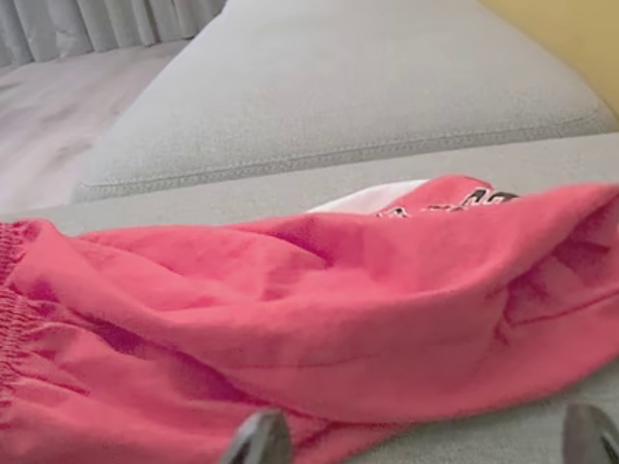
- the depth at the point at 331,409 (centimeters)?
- Approximately 20.6cm.
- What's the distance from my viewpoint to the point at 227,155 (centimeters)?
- Roughly 68.7cm.
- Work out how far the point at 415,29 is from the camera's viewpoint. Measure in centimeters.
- The depth is 98.1cm.
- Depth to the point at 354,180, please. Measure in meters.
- It's 0.446m away.
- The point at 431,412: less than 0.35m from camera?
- Yep
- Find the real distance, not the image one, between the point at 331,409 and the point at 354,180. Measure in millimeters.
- They're about 256mm apart.
